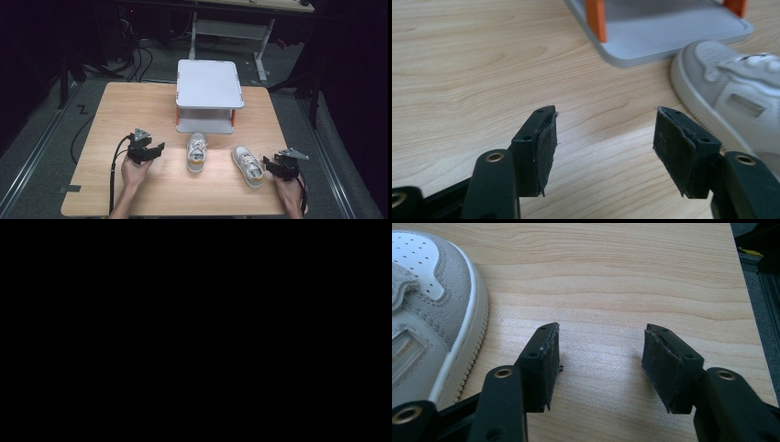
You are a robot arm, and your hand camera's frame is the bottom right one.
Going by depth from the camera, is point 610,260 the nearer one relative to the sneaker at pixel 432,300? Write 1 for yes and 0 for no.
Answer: 0
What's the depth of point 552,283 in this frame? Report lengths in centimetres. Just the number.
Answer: 13.9
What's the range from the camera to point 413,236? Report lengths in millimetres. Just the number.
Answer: 105
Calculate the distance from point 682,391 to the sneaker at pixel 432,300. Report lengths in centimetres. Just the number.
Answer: 11.1
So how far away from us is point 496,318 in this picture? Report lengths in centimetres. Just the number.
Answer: 12.4
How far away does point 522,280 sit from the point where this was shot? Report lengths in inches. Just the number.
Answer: 5.5
